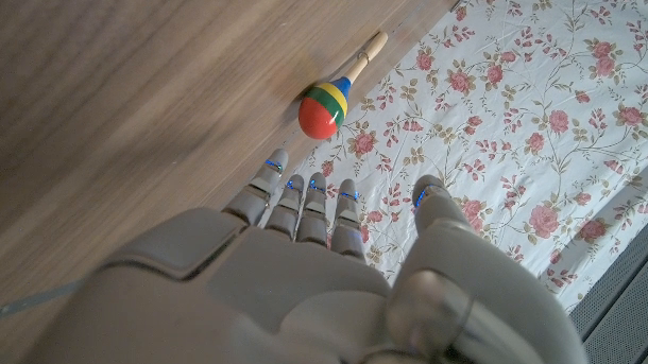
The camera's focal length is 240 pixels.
- depth at the maraca near 328,103 (inches): 11.1
- depth reading for the spot at 443,141 (inches): 27.0
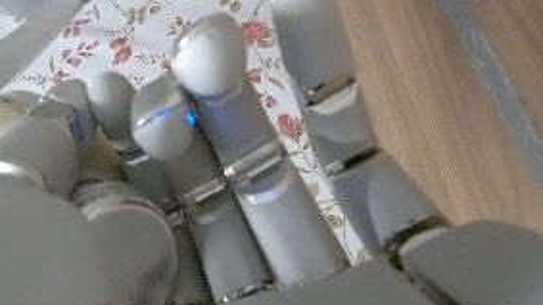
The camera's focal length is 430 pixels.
- depth at the spot at 73,66 (inches): 27.0
- depth reading for the spot at 152,14 (inches): 29.6
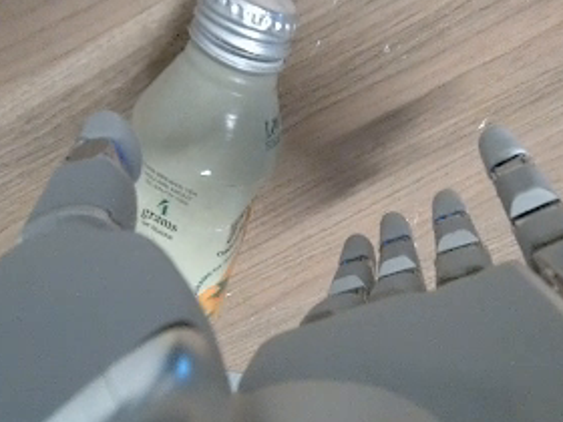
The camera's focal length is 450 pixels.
- depth at the bottle near 196,155 (inches): 6.4
- depth reading for the ribbed silver metal cap near 248,9 (inches): 5.7
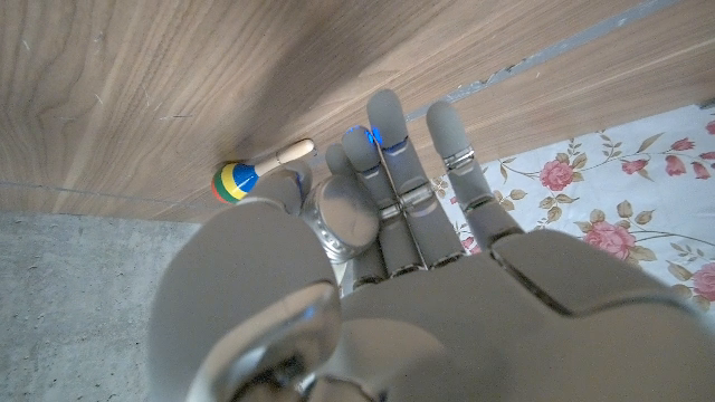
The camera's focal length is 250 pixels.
- depth at the spot at 134,111 (inches): 10.2
- depth reading for the spot at 194,93 (inches): 9.5
